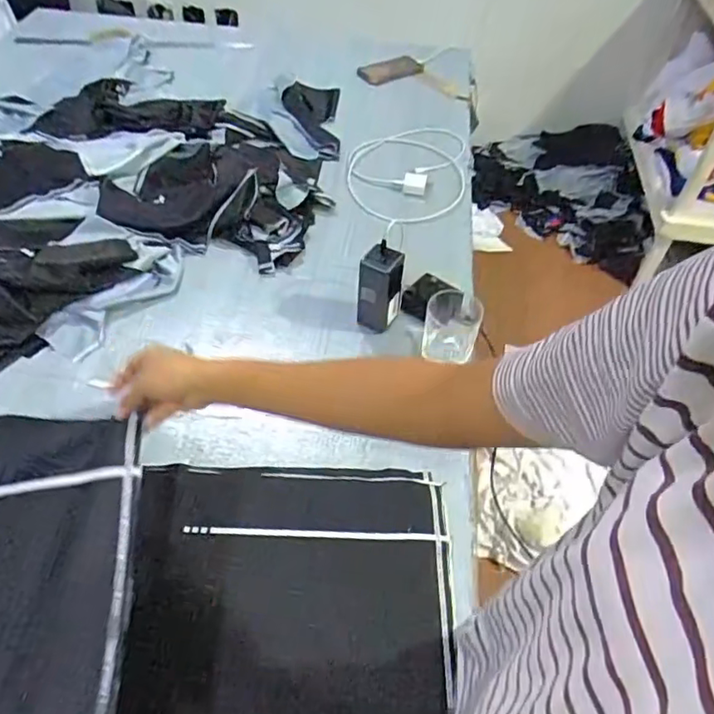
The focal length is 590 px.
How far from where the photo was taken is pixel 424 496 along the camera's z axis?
0.75m

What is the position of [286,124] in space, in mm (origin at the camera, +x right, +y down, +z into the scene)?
(-156, -510, 1293)

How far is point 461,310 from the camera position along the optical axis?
37.15 inches

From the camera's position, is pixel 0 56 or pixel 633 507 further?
pixel 0 56

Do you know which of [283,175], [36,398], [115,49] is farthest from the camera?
[115,49]

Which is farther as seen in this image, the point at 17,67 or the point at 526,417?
the point at 17,67

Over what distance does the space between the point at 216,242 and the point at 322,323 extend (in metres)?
0.27

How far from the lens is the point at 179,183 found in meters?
1.09

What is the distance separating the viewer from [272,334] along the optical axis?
93.5 centimetres

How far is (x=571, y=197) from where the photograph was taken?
2.24 m

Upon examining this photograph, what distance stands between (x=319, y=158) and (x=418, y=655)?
0.96m

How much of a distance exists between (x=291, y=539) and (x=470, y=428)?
33.3 cm

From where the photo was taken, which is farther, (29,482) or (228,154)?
(228,154)

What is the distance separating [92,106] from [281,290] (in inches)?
26.52

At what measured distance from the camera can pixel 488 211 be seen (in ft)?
7.61

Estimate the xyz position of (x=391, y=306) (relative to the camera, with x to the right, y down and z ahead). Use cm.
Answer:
(5.3, -7.7, 89.8)

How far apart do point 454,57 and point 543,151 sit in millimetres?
738

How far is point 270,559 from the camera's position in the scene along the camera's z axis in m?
0.69

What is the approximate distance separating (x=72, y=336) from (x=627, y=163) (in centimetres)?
207.3

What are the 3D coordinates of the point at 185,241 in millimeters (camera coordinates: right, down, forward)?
(-301, -203, 1031)

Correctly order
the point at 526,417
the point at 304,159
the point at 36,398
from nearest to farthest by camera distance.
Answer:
the point at 526,417 < the point at 36,398 < the point at 304,159

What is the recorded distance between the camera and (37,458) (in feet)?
1.95

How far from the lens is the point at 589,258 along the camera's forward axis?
2.17 meters
